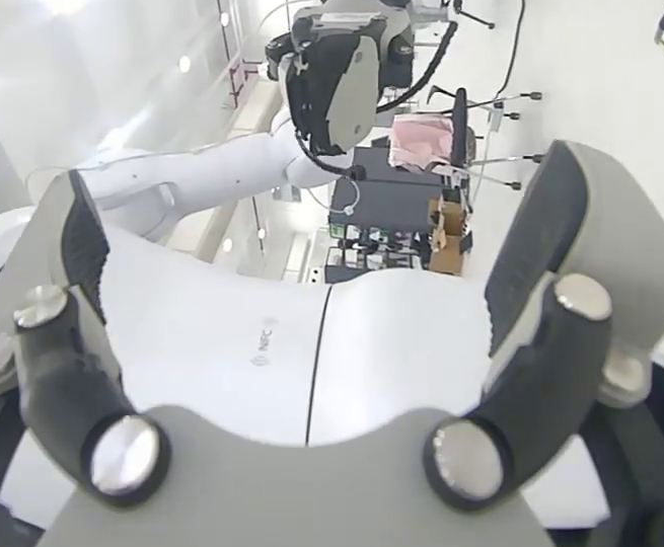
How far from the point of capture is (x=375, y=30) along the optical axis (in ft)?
0.71

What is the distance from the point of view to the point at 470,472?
2.54 inches

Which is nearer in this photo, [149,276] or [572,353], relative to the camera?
[572,353]

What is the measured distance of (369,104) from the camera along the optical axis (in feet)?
0.72

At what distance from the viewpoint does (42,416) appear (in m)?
0.07

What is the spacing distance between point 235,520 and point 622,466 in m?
0.06

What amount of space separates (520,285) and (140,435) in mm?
68

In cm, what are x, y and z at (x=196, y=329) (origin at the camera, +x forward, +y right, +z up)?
(37.9, -10.8, -3.8)

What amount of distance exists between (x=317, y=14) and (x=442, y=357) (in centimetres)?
24.6

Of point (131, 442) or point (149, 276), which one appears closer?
point (131, 442)

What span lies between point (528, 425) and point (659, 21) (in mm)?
1911

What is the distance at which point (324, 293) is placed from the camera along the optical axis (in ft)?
1.36

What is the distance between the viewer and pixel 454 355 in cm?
34.8

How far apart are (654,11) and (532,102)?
4.140 feet

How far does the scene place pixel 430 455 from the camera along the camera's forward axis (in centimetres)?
6.6

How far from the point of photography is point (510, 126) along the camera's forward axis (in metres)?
3.15

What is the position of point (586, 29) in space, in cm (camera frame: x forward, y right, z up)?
(194.4, 120.0, 113.6)

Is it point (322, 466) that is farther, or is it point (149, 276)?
point (149, 276)

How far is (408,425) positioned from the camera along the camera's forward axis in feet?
0.23

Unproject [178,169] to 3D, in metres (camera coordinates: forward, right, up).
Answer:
(0.578, -0.204, 0.140)
